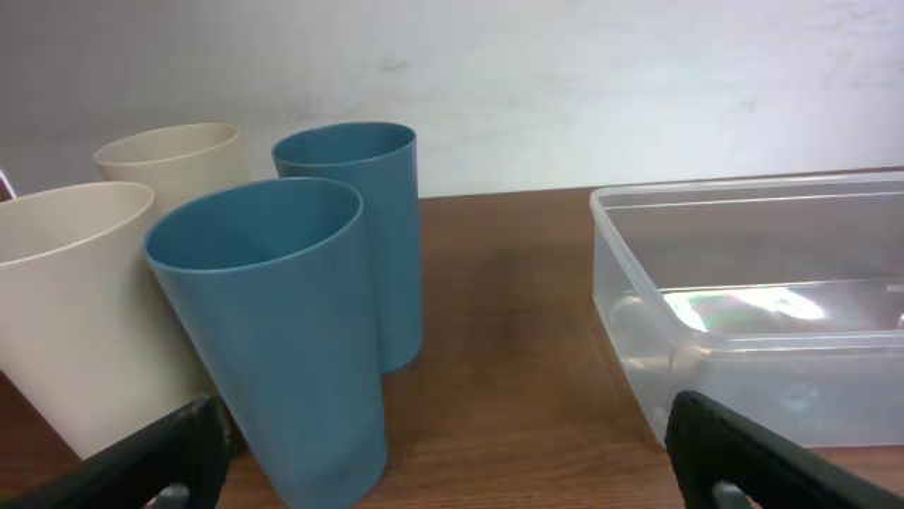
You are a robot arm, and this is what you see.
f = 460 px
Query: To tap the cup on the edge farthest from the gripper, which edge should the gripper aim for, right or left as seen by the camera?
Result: Left.
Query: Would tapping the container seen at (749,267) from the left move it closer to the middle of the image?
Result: No.
